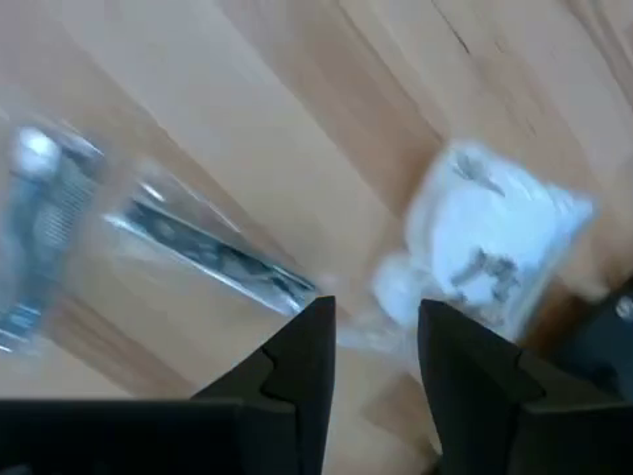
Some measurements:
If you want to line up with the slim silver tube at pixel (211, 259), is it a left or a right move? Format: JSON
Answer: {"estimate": "left"}
